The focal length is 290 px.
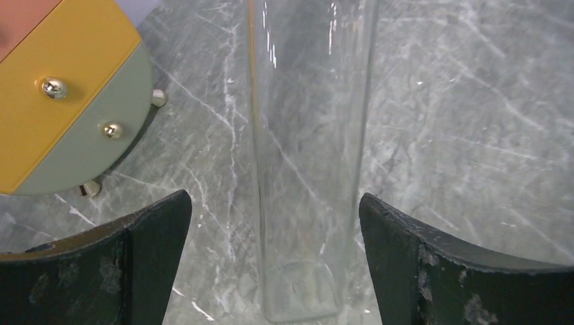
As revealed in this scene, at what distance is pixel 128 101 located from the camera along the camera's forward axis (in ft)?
1.186

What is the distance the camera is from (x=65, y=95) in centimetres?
28.9

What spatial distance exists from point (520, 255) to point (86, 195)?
49.6 cm

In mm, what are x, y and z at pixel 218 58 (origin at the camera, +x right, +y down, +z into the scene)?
(-103, -162, 445)

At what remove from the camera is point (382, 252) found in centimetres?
11.6

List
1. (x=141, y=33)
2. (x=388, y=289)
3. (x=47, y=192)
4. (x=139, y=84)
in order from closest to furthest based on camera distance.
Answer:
(x=388, y=289) → (x=47, y=192) → (x=139, y=84) → (x=141, y=33)

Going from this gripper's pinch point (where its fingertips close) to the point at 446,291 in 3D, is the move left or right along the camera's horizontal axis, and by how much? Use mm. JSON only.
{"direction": "right", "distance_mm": 45}

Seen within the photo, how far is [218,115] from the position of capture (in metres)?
0.398

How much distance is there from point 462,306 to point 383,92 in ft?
1.056

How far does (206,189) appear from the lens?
354 millimetres

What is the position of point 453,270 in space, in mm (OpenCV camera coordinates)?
(39, 25, 68)

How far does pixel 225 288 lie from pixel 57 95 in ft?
0.829

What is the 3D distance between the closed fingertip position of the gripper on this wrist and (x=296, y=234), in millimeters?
167

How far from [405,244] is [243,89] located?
35.4cm

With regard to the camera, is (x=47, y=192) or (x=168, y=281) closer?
(x=168, y=281)

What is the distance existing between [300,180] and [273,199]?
3.7cm

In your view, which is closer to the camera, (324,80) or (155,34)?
(324,80)

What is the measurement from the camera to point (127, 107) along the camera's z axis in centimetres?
36.3

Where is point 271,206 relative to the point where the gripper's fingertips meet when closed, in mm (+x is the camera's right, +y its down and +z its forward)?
(-10, 30, 175)

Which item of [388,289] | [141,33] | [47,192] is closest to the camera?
[388,289]

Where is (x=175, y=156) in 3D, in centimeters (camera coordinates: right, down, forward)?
(-14.6, -1.1, 38.6)

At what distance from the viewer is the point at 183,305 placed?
302mm

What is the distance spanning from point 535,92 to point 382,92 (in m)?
0.157

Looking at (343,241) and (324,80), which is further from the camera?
(324,80)

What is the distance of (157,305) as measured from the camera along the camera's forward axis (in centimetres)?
11.0

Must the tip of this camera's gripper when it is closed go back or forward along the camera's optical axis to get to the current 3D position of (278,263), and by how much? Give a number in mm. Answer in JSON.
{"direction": "forward", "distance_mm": 148}

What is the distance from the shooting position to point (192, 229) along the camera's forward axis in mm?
336
